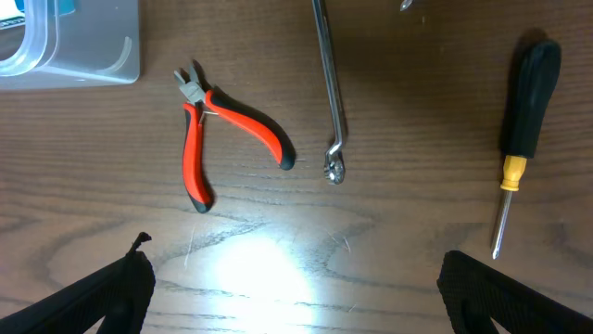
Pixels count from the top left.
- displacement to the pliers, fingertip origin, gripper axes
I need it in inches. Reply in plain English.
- To get to the pliers: 0.9 inches left, 0.2 inches up and 5.3 inches forward.
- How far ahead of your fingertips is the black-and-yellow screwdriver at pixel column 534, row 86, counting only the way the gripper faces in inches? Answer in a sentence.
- The black-and-yellow screwdriver is 4.9 inches ahead.
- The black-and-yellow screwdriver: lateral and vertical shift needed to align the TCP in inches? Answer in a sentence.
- 6.1 inches right and 1.5 inches up should do it.
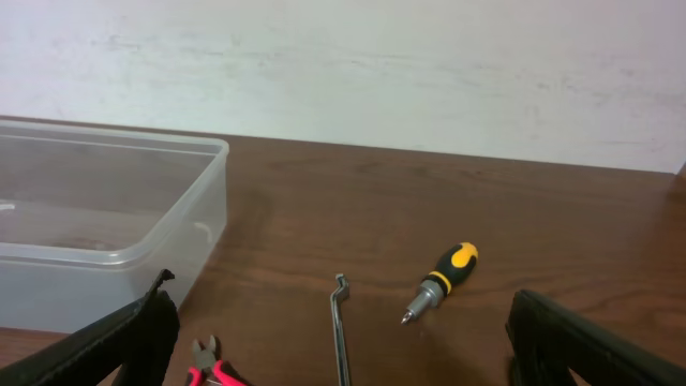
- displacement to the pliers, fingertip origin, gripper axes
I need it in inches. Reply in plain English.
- To get to the pliers: 3.6 inches left, 5.8 inches down and 3.9 inches forward.
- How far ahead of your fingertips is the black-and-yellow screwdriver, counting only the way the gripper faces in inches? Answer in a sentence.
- The black-and-yellow screwdriver is 7.9 inches ahead.
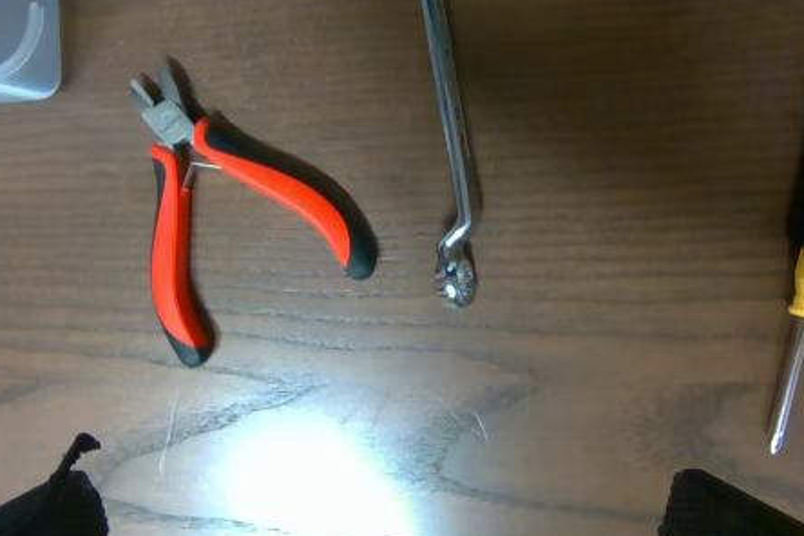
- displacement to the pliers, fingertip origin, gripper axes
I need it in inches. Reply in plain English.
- To get to the pliers: 1.9 inches left, 1.2 inches up and 5.5 inches forward.
